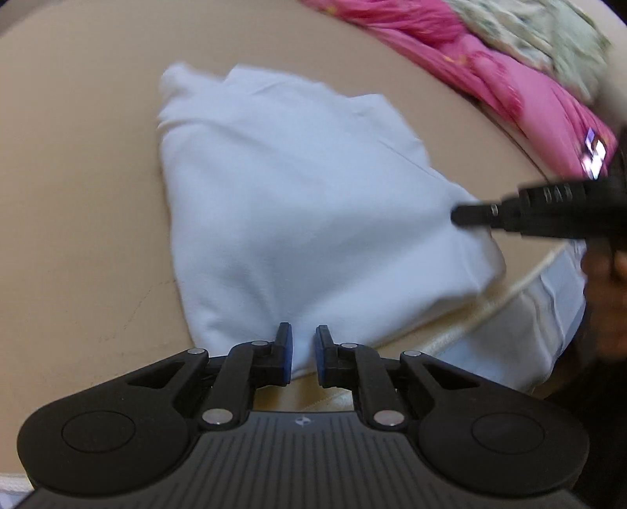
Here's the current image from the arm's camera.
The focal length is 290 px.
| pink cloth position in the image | x=490, y=66 |
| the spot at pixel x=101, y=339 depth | 5.6 in |
